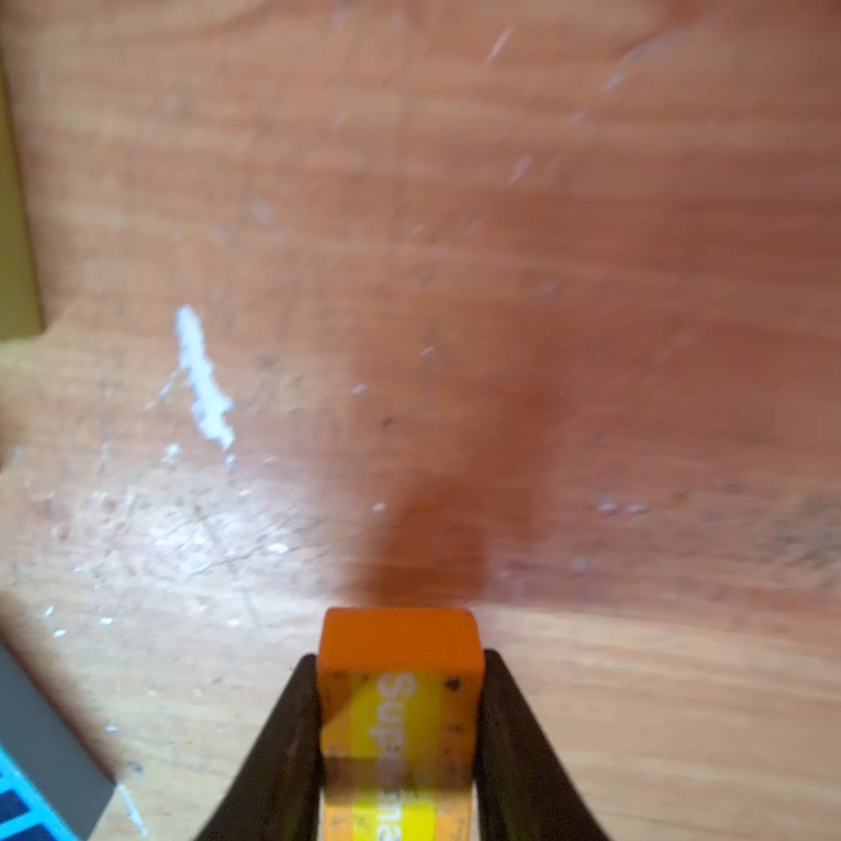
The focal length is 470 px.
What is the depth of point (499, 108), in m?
0.089
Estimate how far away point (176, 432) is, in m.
0.105
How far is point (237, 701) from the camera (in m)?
0.121
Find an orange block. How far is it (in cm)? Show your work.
Position in the image: (399, 658)
Opposite edges: (322, 724), (475, 724)
Size in pixels = 475 - 322 = 153 px
Actual size ≈ 2.6 cm
Distance = focal length * actual size / size in pixels = 470 * 2.6 / 153 = 8.0 cm
